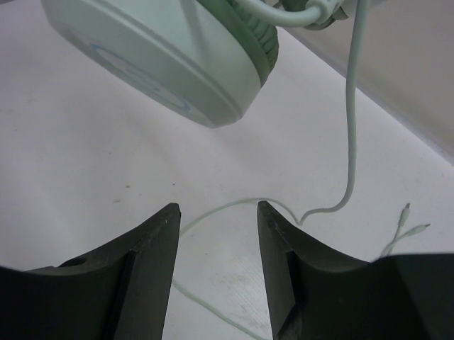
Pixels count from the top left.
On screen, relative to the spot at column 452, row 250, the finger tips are higher.
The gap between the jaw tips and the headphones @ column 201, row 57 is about 81 millimeters.
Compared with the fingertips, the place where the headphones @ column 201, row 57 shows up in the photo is higher.
